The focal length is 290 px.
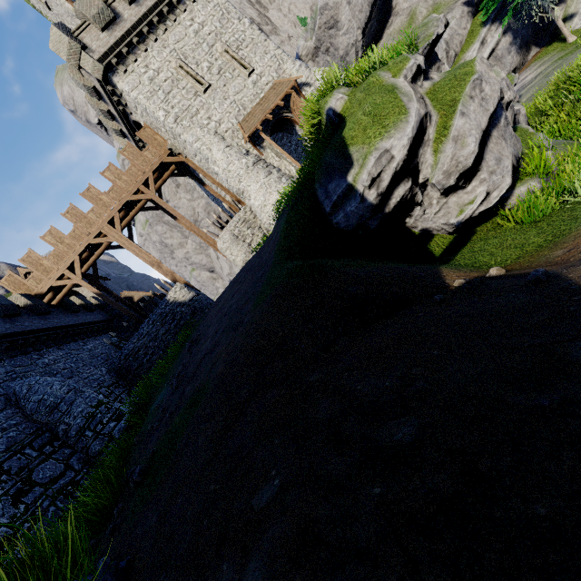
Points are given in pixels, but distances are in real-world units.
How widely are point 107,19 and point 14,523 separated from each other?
2551 centimetres

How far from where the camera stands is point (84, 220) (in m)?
20.7

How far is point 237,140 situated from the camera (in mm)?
20109

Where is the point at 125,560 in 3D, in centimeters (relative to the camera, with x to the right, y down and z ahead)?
(-212, 348, 374)

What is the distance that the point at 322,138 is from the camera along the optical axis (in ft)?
31.4

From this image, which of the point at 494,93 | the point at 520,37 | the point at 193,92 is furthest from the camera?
the point at 520,37

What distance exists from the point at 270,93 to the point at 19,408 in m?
22.8

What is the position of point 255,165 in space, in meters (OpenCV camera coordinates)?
(-2.39, -8.52, 19.83)

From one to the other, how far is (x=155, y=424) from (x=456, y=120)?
1060cm

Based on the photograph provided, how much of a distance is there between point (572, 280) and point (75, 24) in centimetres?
3460

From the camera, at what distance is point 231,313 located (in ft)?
32.8

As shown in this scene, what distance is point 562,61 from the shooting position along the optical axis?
18.4 metres

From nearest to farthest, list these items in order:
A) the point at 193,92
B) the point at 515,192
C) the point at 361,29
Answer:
1. the point at 515,192
2. the point at 193,92
3. the point at 361,29

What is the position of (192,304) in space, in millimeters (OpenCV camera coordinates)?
(-7133, 1029, 21234)

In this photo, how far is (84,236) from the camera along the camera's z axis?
2073 centimetres

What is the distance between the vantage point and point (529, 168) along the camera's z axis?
315 inches

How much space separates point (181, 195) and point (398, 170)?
4851cm

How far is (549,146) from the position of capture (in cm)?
802

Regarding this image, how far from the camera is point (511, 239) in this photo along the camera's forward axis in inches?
265

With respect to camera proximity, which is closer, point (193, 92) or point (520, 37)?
point (193, 92)

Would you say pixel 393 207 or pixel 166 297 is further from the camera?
pixel 166 297

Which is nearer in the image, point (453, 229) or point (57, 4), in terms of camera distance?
point (453, 229)

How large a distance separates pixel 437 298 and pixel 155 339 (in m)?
20.1
